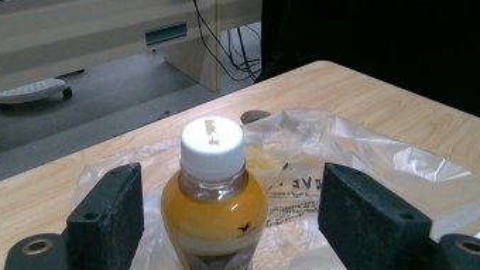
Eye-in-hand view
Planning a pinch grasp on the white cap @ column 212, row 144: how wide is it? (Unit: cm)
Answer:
2.8
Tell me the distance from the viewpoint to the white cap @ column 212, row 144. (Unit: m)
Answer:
0.135
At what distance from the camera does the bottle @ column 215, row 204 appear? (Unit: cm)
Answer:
14.7
